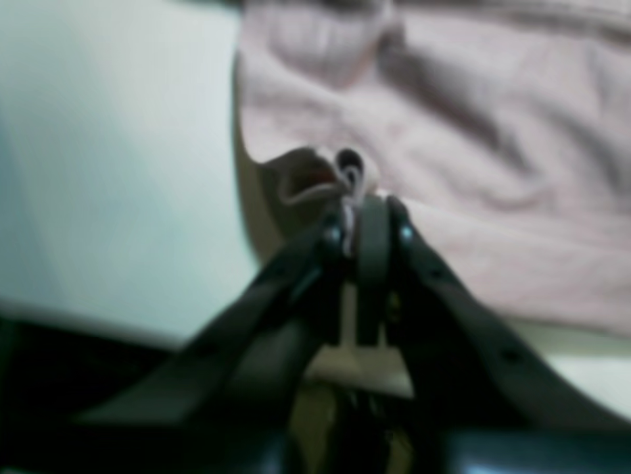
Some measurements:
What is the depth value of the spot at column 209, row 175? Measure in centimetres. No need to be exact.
20 cm
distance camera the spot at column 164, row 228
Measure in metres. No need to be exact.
0.20 m
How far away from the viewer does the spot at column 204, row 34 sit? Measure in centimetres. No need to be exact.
21 cm
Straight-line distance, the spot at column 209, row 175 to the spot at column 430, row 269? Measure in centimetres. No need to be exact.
15 cm
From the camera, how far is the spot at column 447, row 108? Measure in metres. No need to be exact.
0.20 m
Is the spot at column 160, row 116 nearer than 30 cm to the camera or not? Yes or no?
yes
